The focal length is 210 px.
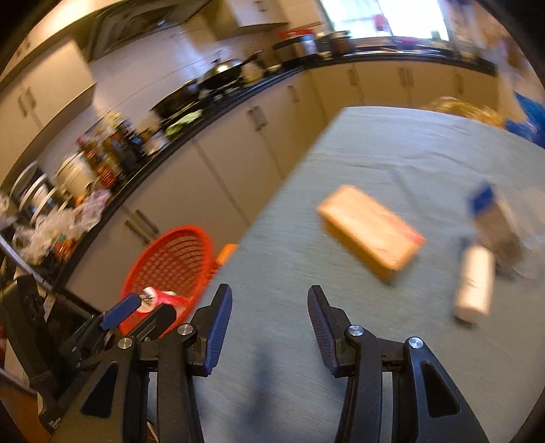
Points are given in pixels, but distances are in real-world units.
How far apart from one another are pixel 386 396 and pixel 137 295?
0.25m

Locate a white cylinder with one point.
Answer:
(475, 285)

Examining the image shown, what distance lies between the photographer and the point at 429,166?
0.21 metres

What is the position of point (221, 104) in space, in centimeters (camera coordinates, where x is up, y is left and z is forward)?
(62.9, 22.5, 84.3)

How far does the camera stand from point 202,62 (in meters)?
1.10

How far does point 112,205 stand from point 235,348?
26.92 inches

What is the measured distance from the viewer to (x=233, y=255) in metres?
0.25

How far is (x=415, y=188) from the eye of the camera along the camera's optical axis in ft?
0.67

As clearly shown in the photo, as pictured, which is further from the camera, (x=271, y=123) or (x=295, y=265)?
(x=271, y=123)

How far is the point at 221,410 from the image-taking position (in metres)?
0.13

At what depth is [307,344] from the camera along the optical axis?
0.496 feet

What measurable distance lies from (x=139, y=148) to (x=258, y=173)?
63.0 cm

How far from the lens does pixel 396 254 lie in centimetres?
14.5

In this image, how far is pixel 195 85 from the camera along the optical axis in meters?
0.81

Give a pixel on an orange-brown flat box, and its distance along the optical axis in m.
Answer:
(370, 230), 0.169 m

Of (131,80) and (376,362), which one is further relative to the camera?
(131,80)

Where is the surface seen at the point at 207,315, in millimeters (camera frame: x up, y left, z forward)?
(-37, 28, 89)

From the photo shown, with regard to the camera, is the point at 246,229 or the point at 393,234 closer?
the point at 393,234

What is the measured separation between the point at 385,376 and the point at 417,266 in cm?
10.0
